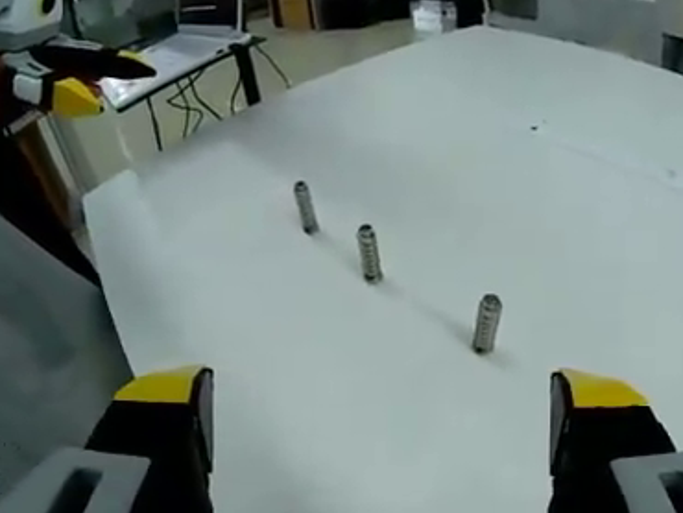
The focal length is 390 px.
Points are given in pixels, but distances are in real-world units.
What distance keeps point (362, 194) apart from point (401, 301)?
16.3 cm

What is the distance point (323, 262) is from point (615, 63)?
886 millimetres

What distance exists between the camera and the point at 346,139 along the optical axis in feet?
1.81

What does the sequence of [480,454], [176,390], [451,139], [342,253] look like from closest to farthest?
1. [176,390]
2. [480,454]
3. [342,253]
4. [451,139]

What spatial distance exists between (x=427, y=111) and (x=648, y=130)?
0.38 meters

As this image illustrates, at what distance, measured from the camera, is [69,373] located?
0.921ft

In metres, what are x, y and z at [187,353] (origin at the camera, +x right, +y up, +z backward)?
(-0.135, -0.087, -0.317)

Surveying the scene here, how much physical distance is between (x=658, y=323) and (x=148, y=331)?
1.498ft

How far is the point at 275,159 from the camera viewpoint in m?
0.54

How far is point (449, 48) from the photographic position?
2.781 ft

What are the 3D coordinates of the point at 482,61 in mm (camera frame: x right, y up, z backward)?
(310, 427, -746)

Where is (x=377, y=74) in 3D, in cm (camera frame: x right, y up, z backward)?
(7.2, 38.0, -75.5)

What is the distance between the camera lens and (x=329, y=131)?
579mm

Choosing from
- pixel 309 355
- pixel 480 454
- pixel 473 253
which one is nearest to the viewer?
pixel 480 454

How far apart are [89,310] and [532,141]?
0.59 meters

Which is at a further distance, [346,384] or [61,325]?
[61,325]

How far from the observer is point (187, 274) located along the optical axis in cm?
39.2

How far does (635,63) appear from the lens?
2.280ft

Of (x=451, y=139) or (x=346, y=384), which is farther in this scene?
(x=451, y=139)

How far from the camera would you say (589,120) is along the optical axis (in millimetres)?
499

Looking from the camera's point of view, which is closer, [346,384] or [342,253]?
[346,384]

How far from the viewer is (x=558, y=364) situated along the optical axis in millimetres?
251

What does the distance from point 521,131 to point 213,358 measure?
48.8 cm
